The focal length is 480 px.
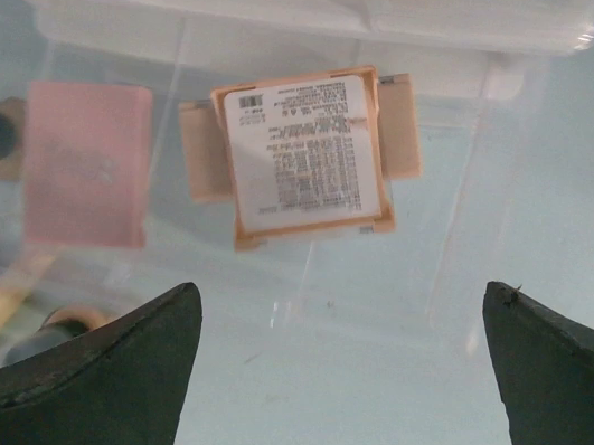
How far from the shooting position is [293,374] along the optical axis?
0.986ft

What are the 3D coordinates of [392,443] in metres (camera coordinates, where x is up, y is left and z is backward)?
(-0.140, -0.060, -0.294)

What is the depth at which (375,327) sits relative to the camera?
296 mm

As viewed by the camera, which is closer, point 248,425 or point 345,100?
point 345,100

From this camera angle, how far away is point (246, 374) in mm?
304

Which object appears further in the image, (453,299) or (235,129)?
(453,299)

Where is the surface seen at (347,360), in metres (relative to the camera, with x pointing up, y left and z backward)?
(-0.087, -0.032, -0.297)

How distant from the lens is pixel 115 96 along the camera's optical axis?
0.224 meters

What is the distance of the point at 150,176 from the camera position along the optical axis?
30.9 centimetres

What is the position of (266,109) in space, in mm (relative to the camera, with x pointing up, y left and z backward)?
(47, 12, -205)

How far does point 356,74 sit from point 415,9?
4.3cm

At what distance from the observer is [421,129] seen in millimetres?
294

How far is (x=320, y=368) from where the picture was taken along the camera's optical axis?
29.9 cm

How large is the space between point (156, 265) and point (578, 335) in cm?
26.1

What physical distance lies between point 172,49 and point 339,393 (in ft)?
0.766

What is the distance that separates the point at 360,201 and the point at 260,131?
2.03 inches

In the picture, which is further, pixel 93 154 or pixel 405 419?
pixel 405 419

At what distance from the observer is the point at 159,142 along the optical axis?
30.9 cm

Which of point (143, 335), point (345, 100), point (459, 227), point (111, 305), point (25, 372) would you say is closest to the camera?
point (25, 372)

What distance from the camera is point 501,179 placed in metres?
0.289

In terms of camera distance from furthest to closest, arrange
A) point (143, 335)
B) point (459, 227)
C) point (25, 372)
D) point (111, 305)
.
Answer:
point (111, 305) > point (459, 227) > point (143, 335) > point (25, 372)

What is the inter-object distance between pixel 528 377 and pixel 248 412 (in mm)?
230

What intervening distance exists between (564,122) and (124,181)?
255 mm
